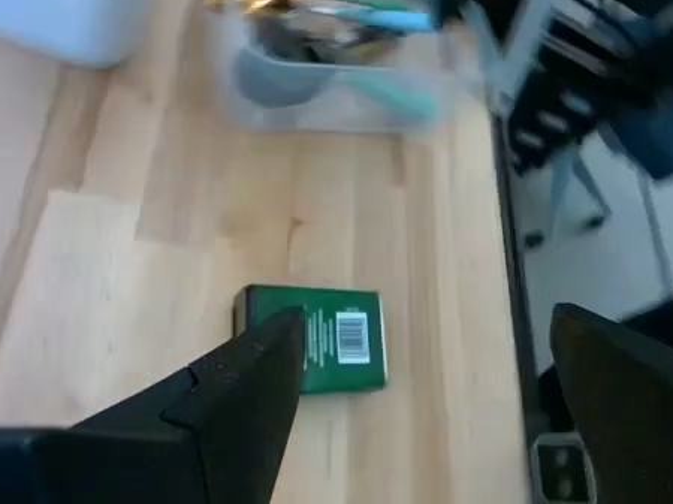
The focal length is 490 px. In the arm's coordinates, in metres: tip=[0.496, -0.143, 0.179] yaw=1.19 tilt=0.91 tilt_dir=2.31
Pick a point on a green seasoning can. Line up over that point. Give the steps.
Green seasoning can: at (344, 362)
Where the gripper would land: (237, 408)
Error right in the picture: about 0.050 m
Error up in the picture: about 0.024 m
Picture right, in the arm's axes = (cos(yaw), sin(yaw)) = (cos(1.19), sin(1.19)) = (0.372, 0.928)
Picture up, in the arm's axes = (-sin(yaw), cos(yaw)) = (-0.928, 0.372)
Move = error right * picture right + error up * picture up = 0.050 * (0.372, 0.928) + 0.024 * (-0.928, 0.372) = (-0.004, 0.055) m
New position = tip + move = (0.496, -0.143) + (-0.004, 0.055) = (0.492, -0.088) m
Length of the move = sqrt((-0.004)^2 + 0.055^2) = 0.055 m
Lined up before moving (within 0.02 m)? 0.055 >= 0.02, so no
